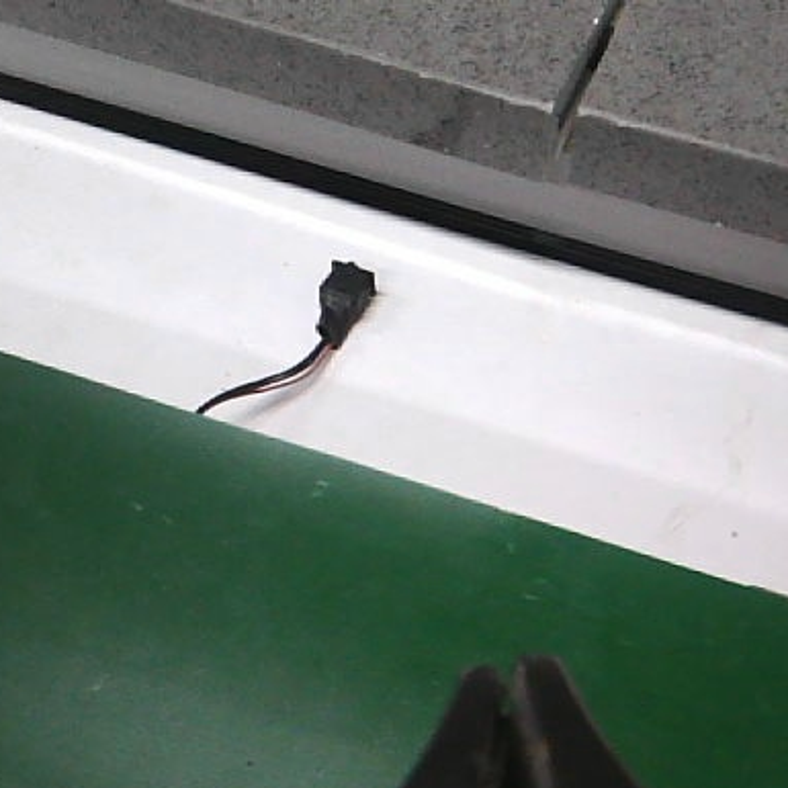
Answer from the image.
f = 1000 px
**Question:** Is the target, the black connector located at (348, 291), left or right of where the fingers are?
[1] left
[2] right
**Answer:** 1

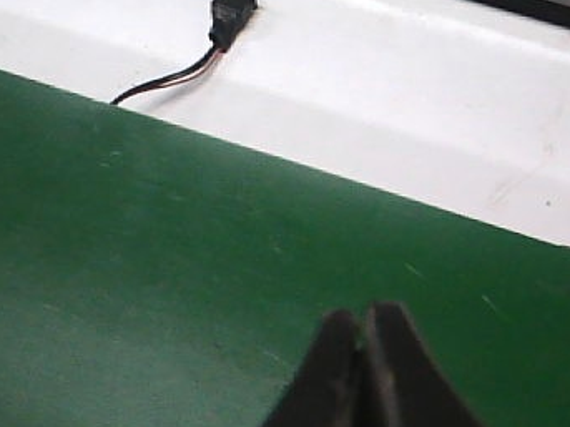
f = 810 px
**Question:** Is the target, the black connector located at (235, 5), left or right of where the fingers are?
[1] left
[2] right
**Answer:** 1

